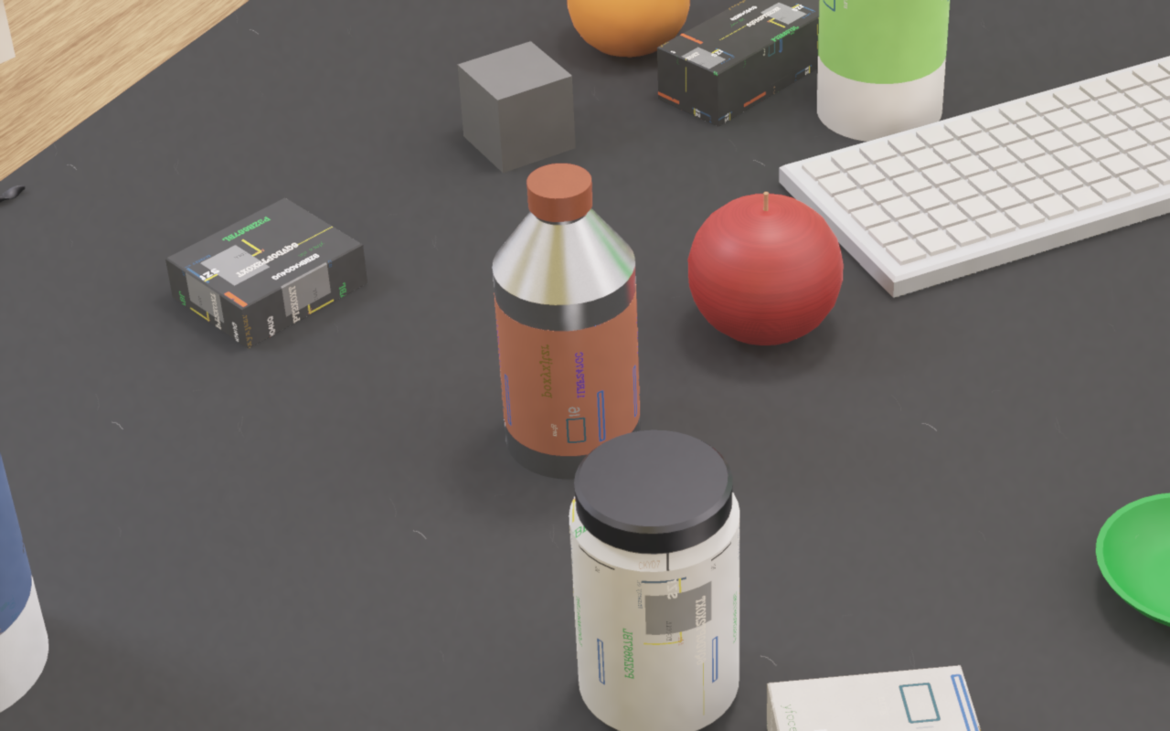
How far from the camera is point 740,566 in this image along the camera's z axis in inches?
41.04

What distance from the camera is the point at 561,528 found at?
1068 mm

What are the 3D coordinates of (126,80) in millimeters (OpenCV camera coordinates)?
(-558, -346, 2711)

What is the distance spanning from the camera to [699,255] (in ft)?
3.773

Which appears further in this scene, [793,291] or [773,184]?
[773,184]

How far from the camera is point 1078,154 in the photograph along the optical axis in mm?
1282

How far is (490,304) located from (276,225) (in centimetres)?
13.0

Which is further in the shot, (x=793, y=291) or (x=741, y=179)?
(x=741, y=179)

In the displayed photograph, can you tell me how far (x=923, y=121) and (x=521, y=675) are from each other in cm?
50.1

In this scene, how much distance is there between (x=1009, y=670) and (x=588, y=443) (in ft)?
0.764

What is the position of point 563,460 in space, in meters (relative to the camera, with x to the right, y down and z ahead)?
(-0.010, 0.046, 1.090)

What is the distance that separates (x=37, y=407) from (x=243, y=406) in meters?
0.109

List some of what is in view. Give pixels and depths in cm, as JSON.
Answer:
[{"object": "box", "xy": [267, 271], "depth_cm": 120.3}, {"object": "jar", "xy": [656, 582], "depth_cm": 89.6}]

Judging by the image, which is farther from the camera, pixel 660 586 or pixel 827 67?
pixel 827 67

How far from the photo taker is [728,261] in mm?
1134

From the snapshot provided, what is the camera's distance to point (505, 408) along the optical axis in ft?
3.612

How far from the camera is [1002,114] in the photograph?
1.325 metres

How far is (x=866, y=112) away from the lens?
1.323 m
